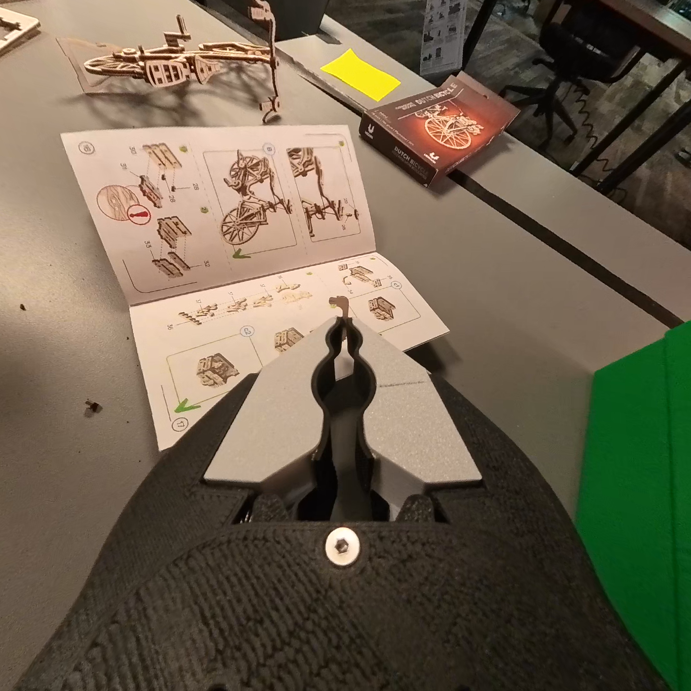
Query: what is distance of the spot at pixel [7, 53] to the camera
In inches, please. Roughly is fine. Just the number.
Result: 9
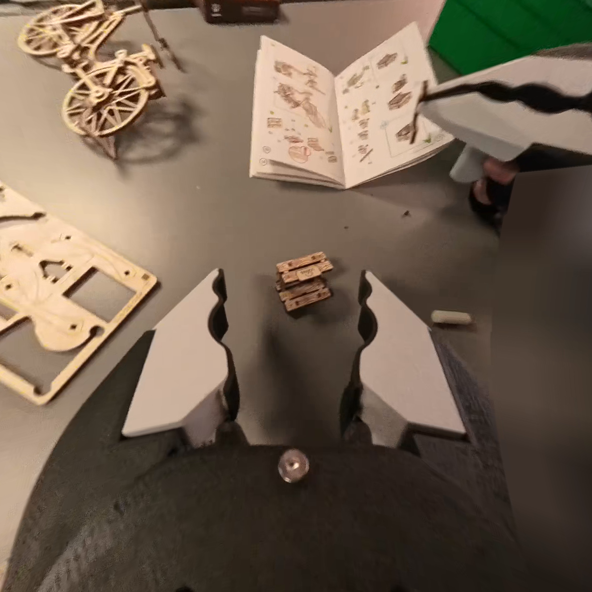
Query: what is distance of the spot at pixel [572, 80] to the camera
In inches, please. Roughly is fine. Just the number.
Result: 6
